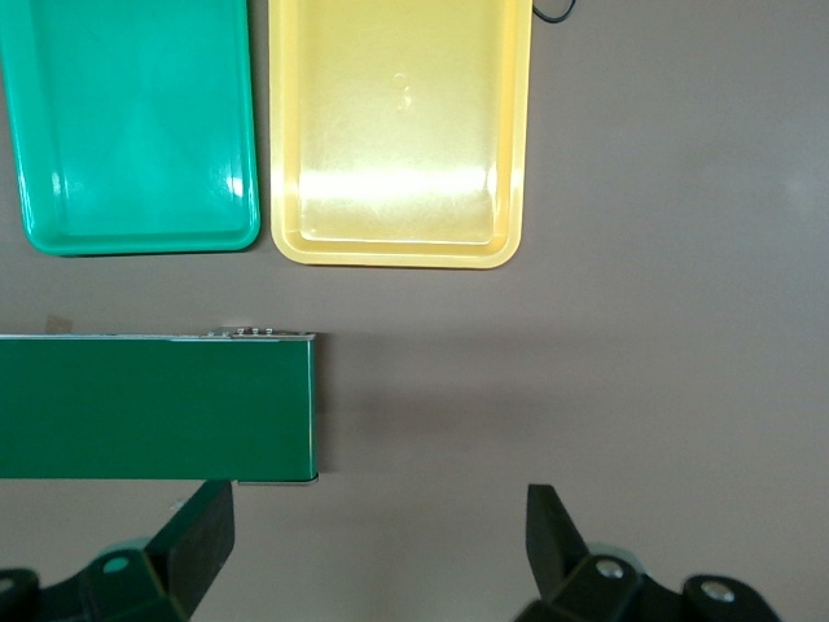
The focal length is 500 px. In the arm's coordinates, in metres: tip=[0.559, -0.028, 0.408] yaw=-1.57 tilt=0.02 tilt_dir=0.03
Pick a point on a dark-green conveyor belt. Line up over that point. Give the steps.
Dark-green conveyor belt: pixel (154, 407)
Going straight down, the gripper lands at: (405, 329)
Error right in the picture ~ -0.257 m
Error up in the picture ~ -0.068 m
Picture right, in the arm's axes = (cos(yaw), sin(yaw)) = (cos(-1.57), sin(-1.57)) = (0.001, -1.000)
Picture up, in the arm's axes = (-sin(yaw), cos(yaw)) = (1.000, 0.001)
Move = error right * picture right + error up * picture up = -0.257 * (0.001, -1.000) + (-0.068) * (1.000, 0.001) = (-0.068, 0.257) m
New position = tip + move = (0.559, -0.028) + (-0.068, 0.257) = (0.491, 0.229) m
Length of the move = sqrt((-0.068)**2 + 0.257**2) = 0.266 m
Lined up before the move (within 0.02 m)? 0.266 >= 0.02, so no
